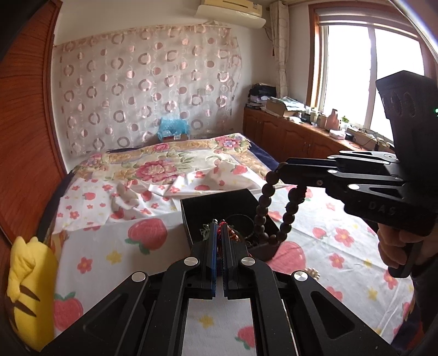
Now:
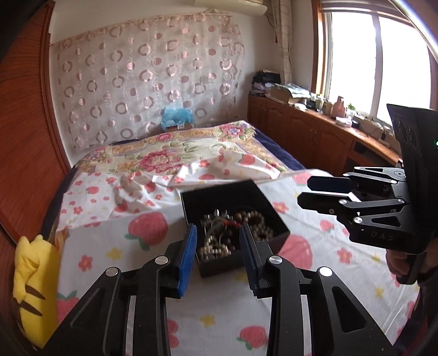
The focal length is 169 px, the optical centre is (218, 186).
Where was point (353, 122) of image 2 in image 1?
[347, 135]
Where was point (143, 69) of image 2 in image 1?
[143, 78]
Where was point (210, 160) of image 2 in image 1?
[206, 171]
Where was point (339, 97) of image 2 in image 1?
[334, 110]
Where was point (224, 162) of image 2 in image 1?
[218, 173]
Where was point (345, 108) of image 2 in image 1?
[339, 121]
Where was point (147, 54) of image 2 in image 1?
[147, 63]
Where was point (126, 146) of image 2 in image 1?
[122, 154]
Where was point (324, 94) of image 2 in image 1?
[319, 107]
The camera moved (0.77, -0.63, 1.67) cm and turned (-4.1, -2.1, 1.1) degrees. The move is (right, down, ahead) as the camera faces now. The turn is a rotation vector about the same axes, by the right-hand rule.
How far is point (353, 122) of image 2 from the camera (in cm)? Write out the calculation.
Match in image 1: (347, 135)
Lens distortion: too large to triangulate
Estimated depth ≈ 106.7 cm
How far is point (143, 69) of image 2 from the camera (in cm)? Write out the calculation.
Match in image 1: (143, 78)
Lens distortion: too large to triangulate
Estimated depth ≈ 136.8 cm
